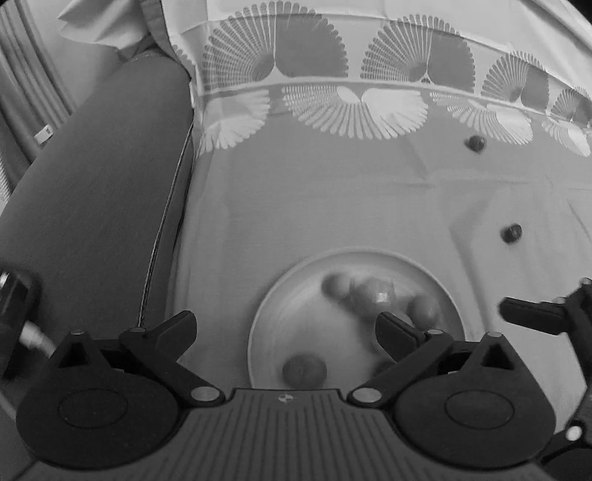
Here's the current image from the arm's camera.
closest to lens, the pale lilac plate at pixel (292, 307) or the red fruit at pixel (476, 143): the pale lilac plate
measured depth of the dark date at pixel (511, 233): 0.264 m
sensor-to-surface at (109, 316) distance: 0.183 m
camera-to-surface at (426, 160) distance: 0.359 m
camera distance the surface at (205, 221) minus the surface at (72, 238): 0.156 m
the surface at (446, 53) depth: 0.383 m
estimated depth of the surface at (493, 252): 0.268 m
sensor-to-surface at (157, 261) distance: 0.272 m
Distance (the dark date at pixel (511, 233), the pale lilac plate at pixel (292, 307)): 0.289 m
